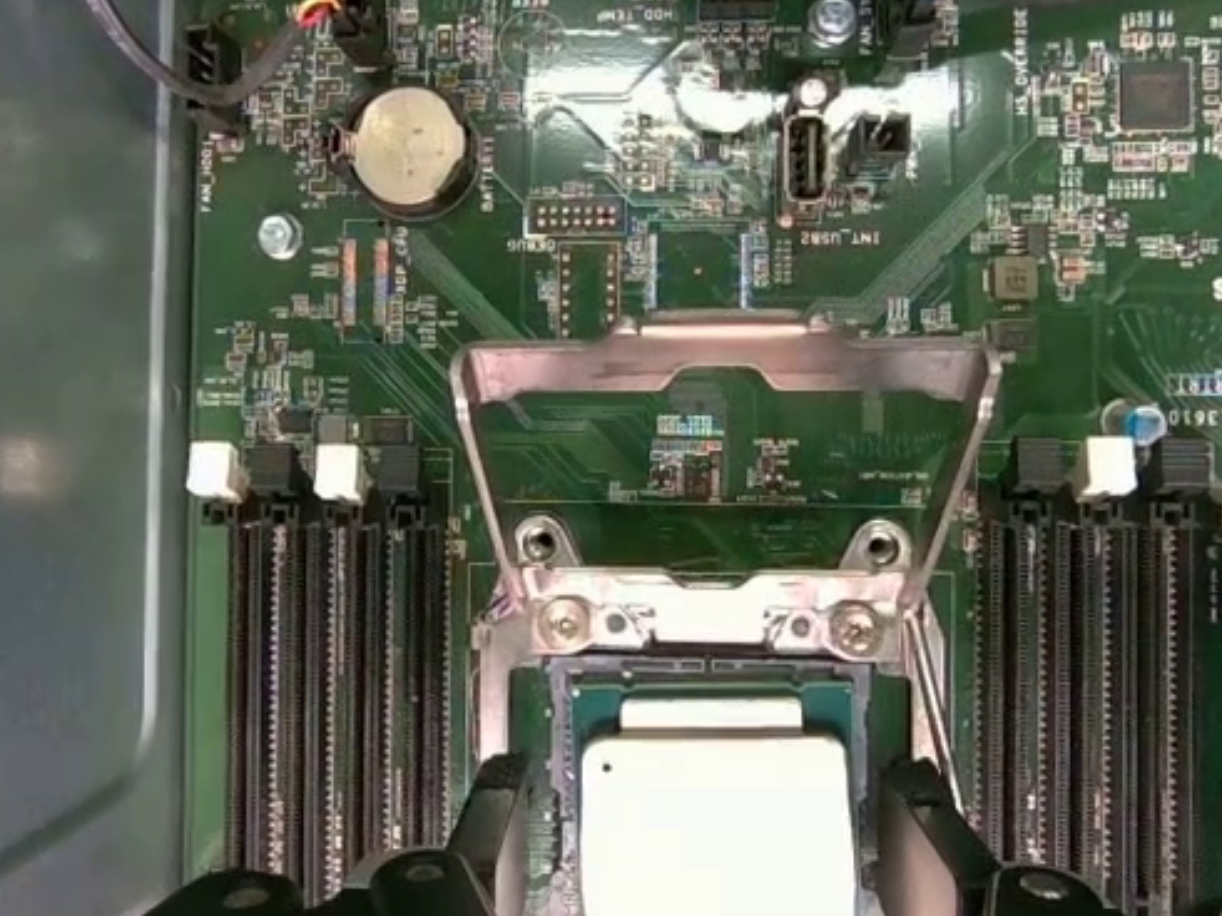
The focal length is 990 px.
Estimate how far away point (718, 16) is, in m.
0.164
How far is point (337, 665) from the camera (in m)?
0.165
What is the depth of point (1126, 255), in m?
0.159
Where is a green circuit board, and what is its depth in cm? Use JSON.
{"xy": [1081, 205], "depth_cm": 16.0}
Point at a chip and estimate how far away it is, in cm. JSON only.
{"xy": [1158, 85], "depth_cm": 15.9}
